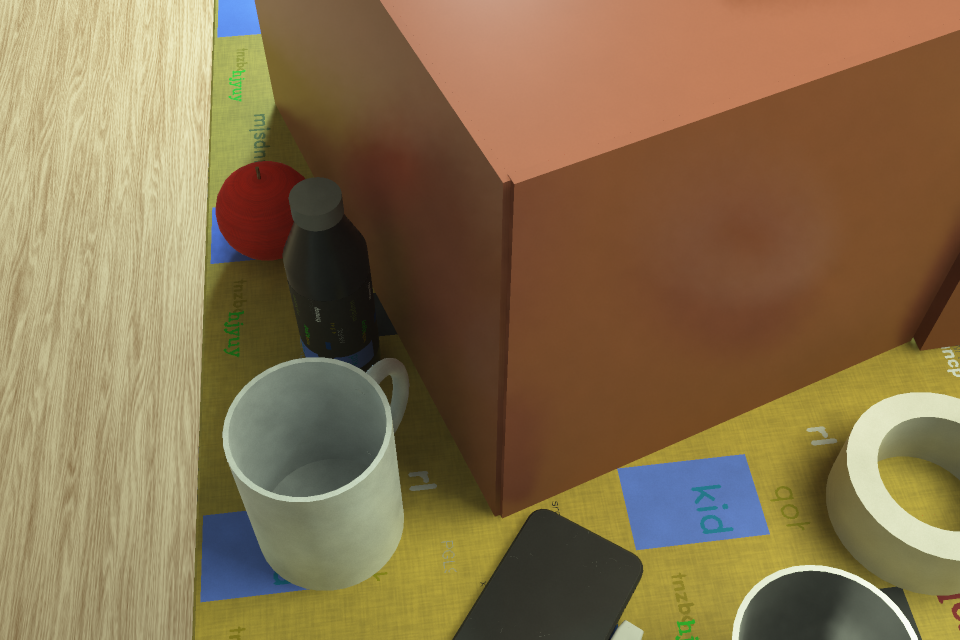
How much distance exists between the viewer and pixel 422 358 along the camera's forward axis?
698 millimetres

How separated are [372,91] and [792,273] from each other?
9.81 inches

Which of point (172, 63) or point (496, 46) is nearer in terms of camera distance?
point (496, 46)

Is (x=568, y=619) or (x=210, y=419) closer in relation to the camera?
(x=568, y=619)

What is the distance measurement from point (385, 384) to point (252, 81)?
0.332 meters

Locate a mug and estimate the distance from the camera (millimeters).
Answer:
(320, 452), 675 millimeters

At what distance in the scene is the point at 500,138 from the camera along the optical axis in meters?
0.444

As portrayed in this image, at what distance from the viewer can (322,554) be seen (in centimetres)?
59.5

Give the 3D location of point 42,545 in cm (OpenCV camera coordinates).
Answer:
(-56.6, 29.2, 138.9)

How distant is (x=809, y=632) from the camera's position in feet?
1.860

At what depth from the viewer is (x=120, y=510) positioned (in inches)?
55.87

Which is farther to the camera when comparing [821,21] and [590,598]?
[590,598]

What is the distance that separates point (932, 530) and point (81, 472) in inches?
45.86

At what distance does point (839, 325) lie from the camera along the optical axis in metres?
0.671

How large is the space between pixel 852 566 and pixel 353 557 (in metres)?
0.297

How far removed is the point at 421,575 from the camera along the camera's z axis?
2.100 feet

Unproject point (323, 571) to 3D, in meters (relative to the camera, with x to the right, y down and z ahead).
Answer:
(-0.089, 0.143, 0.613)

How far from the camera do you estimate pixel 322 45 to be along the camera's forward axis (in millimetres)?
646
